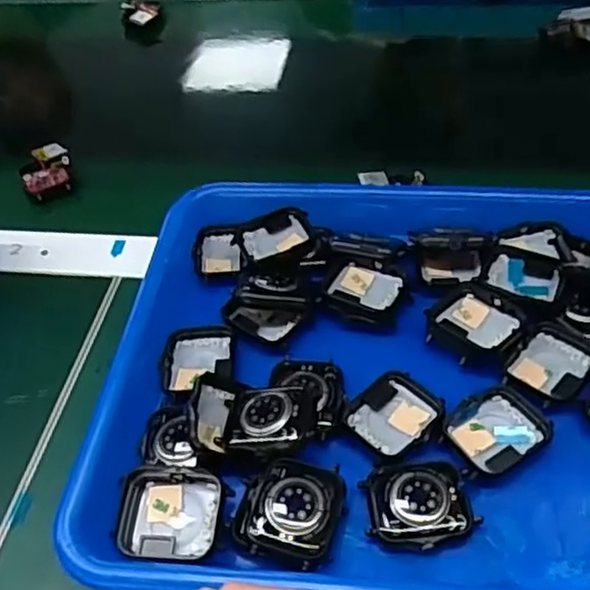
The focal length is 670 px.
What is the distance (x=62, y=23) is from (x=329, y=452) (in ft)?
4.719

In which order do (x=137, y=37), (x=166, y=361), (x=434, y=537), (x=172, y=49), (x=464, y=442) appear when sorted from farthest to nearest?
(x=172, y=49) → (x=137, y=37) → (x=166, y=361) → (x=464, y=442) → (x=434, y=537)

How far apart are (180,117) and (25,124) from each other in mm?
348

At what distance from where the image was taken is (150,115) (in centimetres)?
162.8

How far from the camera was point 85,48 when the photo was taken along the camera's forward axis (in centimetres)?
152.0

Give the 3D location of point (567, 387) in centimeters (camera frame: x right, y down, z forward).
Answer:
(13.0, 4.4, 32.0)

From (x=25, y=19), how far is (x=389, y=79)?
802 millimetres

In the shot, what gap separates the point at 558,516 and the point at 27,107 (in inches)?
58.88

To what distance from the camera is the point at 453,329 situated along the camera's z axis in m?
0.341

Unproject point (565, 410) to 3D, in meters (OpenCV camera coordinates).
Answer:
(0.125, 0.053, 0.311)

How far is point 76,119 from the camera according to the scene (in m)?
1.578

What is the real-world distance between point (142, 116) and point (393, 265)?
138.9 centimetres

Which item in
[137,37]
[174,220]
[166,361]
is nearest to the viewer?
[166,361]

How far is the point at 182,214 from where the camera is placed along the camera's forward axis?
403mm

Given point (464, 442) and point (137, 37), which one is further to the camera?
point (137, 37)

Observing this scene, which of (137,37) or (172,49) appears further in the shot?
(172,49)

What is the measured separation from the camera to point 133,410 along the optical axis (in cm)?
32.0

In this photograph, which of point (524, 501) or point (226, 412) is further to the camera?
point (226, 412)

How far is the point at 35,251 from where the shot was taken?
45.5 cm

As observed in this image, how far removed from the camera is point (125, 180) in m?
1.684

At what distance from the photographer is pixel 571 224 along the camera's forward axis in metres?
0.401

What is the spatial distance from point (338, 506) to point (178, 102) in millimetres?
1489

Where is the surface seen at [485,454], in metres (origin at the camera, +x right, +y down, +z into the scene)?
(0.086, 0.072, 0.303)
